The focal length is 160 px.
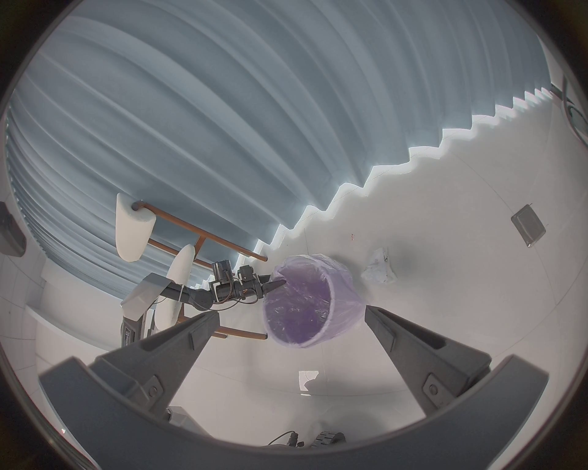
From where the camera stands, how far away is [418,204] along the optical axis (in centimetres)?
49.5

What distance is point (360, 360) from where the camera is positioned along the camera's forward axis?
396 mm

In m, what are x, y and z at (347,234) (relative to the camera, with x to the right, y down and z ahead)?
(0.230, -0.007, 0.657)

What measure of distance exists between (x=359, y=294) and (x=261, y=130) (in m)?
0.649

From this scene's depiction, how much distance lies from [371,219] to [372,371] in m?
0.548

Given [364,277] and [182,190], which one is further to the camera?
[182,190]

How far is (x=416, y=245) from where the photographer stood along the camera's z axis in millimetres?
450

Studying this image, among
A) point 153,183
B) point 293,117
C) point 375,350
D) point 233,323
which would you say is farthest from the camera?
point 233,323

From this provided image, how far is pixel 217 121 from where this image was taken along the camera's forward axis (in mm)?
458

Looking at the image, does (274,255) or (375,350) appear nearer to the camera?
(375,350)

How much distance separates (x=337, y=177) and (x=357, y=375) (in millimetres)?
795

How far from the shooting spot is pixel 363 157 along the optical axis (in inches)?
24.06

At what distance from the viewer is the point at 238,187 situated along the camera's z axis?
60.8 centimetres

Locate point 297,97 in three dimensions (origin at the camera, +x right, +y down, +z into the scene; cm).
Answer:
(1.2, -43.8, 40.2)

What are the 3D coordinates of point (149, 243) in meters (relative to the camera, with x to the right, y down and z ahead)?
(-0.789, 0.041, 0.683)

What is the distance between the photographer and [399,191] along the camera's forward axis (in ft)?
1.876

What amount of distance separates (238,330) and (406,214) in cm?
82.5

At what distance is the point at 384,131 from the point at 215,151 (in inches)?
25.29

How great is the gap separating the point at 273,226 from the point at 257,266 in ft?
0.895

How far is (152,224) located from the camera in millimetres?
559

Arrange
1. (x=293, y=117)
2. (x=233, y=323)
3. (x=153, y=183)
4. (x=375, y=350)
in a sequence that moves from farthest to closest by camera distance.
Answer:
(x=233, y=323) > (x=153, y=183) > (x=293, y=117) > (x=375, y=350)

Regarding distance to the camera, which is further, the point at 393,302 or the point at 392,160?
the point at 392,160

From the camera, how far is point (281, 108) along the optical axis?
1.524 feet
